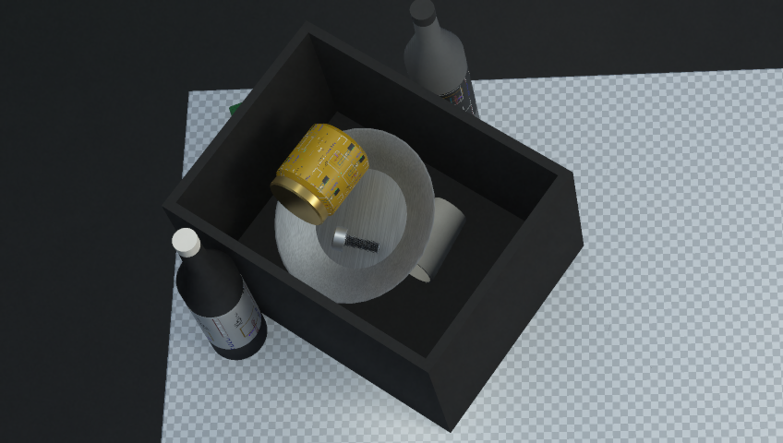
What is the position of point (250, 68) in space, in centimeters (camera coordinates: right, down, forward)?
(-24.7, -26.8, 369.1)

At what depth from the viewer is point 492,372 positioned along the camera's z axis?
2634mm

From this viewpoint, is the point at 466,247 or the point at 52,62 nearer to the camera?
the point at 466,247

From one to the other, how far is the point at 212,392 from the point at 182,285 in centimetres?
21.4

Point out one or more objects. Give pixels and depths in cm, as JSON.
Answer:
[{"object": "jar", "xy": [319, 173], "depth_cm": 255.8}, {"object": "bolt", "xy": [346, 240], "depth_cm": 260.4}]

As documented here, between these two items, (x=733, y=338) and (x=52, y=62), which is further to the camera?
(x=52, y=62)

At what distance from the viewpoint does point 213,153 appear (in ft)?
8.439

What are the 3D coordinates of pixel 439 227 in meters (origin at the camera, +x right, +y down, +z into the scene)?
(0.061, 0.008, 2.659)

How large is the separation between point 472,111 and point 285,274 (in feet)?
1.274

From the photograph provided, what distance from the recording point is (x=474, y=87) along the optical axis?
110.54 inches

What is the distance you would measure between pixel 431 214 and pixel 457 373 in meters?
0.201

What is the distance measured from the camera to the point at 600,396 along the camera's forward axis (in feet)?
8.550

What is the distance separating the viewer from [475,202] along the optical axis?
2735 millimetres

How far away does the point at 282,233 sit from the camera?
2.660m

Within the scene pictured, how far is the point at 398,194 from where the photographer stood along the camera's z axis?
8.594 ft

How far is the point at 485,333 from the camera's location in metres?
2.524

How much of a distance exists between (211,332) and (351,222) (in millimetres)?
222

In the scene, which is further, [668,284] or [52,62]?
[52,62]
